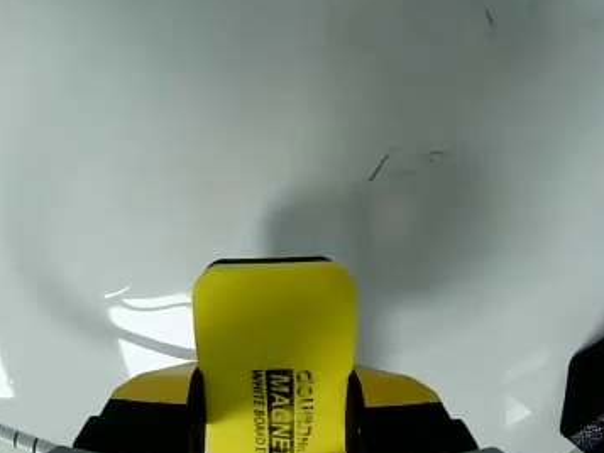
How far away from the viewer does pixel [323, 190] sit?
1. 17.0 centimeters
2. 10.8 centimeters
1
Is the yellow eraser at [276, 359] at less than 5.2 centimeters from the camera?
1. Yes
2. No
2
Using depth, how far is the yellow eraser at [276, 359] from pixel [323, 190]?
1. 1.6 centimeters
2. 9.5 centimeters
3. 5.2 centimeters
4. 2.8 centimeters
2
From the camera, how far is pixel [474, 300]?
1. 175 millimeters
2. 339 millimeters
1
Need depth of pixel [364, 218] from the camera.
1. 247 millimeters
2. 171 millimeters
2
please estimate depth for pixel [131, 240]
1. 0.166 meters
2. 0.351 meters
1
